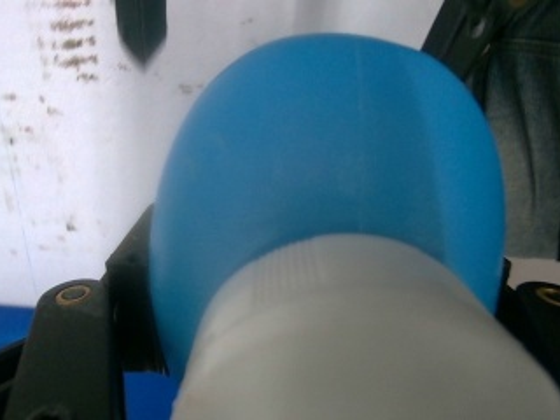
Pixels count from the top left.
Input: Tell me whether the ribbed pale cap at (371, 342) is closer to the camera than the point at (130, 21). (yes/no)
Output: Yes
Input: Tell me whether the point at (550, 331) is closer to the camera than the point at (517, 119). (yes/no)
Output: Yes
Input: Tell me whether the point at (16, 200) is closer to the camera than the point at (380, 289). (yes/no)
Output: No
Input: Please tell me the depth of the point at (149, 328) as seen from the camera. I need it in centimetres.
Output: 9.4 cm
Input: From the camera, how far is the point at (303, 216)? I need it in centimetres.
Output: 7.9 cm
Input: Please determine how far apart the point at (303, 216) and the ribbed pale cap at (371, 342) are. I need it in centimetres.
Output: 3.1 cm
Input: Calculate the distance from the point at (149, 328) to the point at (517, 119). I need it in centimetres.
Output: 41.6 cm
